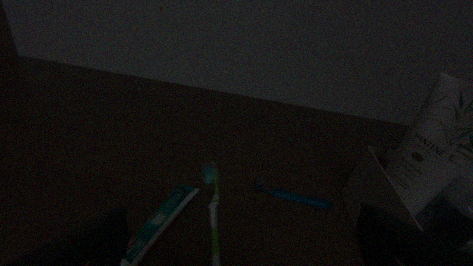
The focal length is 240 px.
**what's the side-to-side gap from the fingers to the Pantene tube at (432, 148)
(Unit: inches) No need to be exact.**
right 7

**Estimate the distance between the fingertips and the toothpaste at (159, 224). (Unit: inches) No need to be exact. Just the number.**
7

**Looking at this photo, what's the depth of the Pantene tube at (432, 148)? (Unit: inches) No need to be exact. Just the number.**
9

